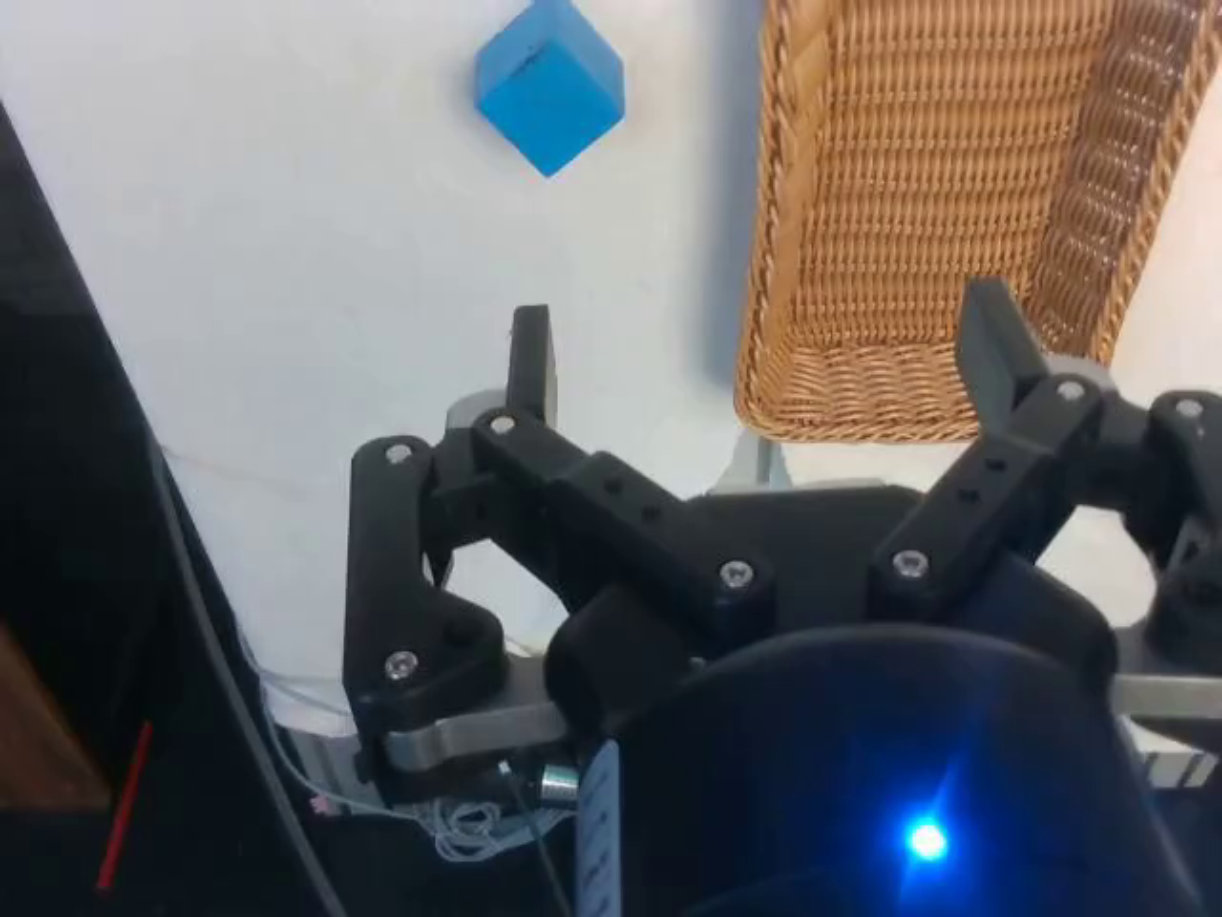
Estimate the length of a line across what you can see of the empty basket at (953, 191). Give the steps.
Actual size ~ 18.9 cm
Edges: (757, 218), (1158, 223)
Size in pixels = sqrt((1158 - 757)**2 + (223 - 218)**2) = 401 px
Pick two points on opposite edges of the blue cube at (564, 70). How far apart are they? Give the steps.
Actual size ~ 6.7 cm
Edges: (499, 131), (602, 37)
Size in pixels = sqrt((602 - 499)**2 + (131 - 37)**2) = 139 px
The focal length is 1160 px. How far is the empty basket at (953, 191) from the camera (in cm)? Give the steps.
Distance from the camera = focal length * actual size / size in pixels = 1160 * 18.9 / 401 = 54.7 cm
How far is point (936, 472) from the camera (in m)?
0.753
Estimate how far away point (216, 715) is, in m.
1.759
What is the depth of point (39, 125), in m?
0.576
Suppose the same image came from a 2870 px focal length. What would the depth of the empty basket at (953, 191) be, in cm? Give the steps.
Distance from the camera = focal length * actual size / size in pixels = 2870 * 18.9 / 401 = 135.3 cm
